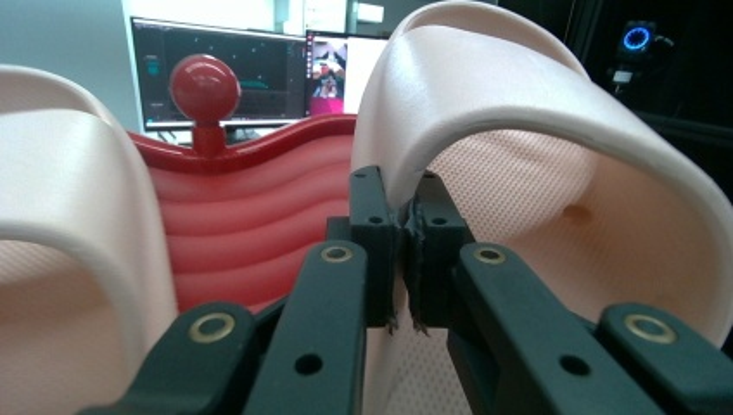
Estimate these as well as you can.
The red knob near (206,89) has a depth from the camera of 17.8cm.
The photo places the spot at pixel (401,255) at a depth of 9.4cm.
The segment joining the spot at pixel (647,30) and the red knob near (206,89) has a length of 133.4cm.
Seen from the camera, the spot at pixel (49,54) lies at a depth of 128.4cm.
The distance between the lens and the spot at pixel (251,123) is 152.9cm.
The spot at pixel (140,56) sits 129.3cm from the camera.
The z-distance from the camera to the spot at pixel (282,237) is 18.9cm.
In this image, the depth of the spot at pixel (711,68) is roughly 94.2cm.
